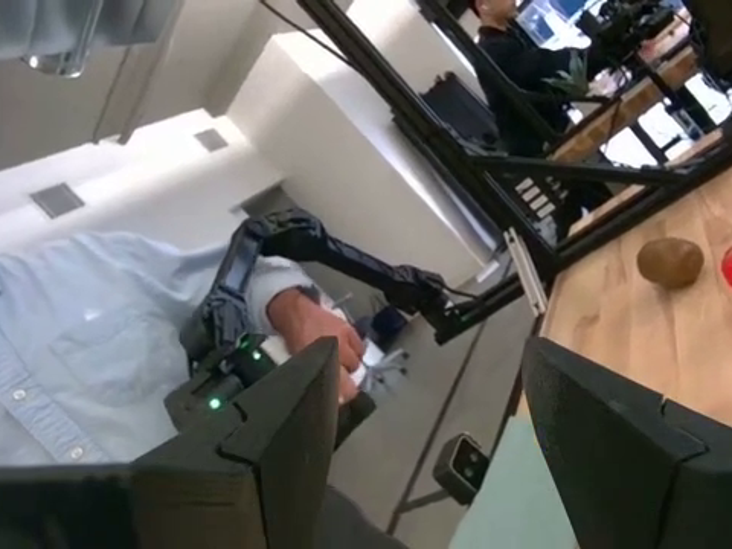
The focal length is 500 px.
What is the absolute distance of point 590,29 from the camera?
68.70 inches

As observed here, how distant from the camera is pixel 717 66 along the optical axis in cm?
57.8

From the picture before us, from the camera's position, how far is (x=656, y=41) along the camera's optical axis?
1572 mm

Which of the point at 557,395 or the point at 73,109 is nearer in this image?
the point at 557,395

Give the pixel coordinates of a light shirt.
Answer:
[51, 366]

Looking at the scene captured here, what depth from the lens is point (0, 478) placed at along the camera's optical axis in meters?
0.04

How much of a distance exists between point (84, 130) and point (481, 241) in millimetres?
3337

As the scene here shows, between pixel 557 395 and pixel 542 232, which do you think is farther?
pixel 542 232

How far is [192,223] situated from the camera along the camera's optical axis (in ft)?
13.52

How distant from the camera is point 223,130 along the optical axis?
4762mm

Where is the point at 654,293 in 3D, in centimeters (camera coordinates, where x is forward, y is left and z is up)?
(51.8, -31.3, -2.1)

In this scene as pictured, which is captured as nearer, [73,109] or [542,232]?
[542,232]

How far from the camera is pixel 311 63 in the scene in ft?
14.66

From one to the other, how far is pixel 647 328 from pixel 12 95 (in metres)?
3.76

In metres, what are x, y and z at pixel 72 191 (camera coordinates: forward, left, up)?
(3.737, 2.129, 0.605)

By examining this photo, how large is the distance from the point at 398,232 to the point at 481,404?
213.6 cm

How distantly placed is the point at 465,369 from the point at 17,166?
11.306ft

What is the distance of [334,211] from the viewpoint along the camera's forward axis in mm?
4785
